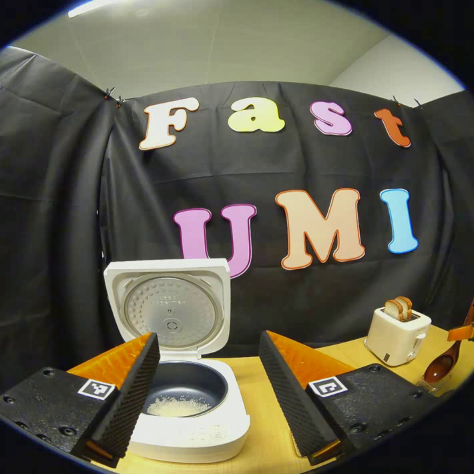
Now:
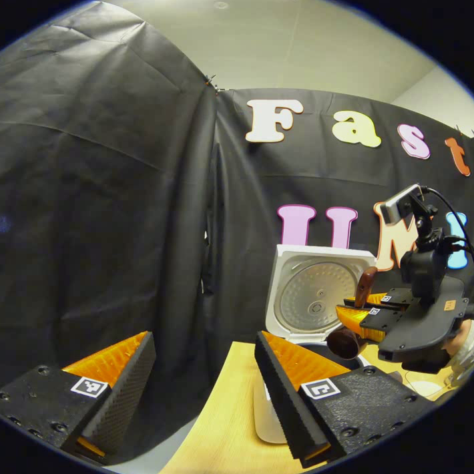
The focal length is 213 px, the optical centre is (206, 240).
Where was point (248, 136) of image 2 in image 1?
[141, 145]
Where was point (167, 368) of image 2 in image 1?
hidden
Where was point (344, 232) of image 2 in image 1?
[244, 231]
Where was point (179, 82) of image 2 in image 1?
[62, 106]
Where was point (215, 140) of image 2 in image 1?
[106, 155]
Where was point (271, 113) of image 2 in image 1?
[165, 116]
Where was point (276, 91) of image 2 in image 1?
[176, 91]
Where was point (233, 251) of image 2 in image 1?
hidden
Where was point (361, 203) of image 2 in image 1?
[261, 196]
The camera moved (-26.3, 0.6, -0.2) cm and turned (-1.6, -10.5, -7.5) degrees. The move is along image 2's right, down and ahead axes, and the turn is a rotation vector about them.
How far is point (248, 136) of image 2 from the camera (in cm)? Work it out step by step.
In image 1: (141, 145)
Lens distortion: too large to triangulate
Estimated depth ≈ 88.2 cm
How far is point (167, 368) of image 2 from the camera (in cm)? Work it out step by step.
In image 1: hidden, so can't triangulate
Estimated depth ≈ 66.9 cm
